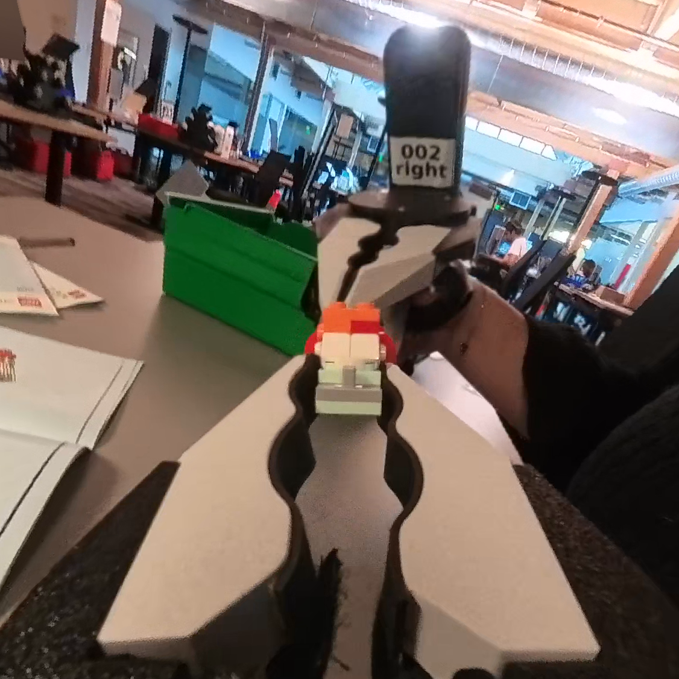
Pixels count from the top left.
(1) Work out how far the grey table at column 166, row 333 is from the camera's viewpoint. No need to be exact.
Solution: 45 cm
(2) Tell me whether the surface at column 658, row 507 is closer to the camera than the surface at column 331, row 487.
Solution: yep
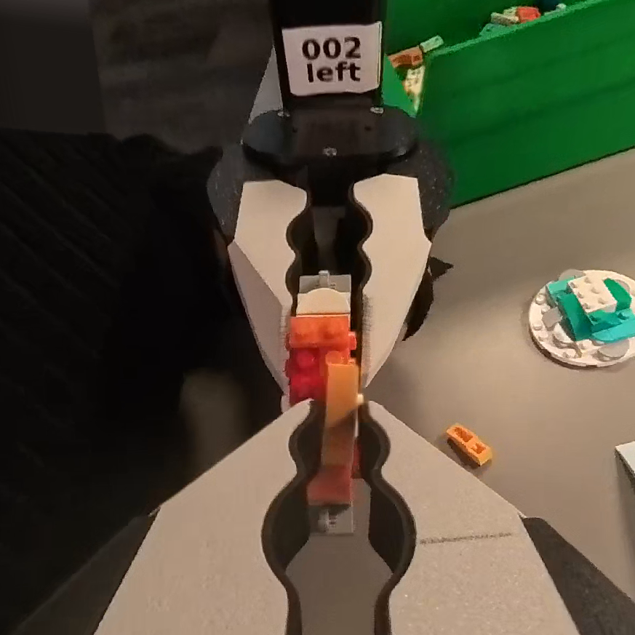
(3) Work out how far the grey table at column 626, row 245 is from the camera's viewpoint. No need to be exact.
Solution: 35 cm
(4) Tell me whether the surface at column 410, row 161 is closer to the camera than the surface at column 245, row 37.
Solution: yep
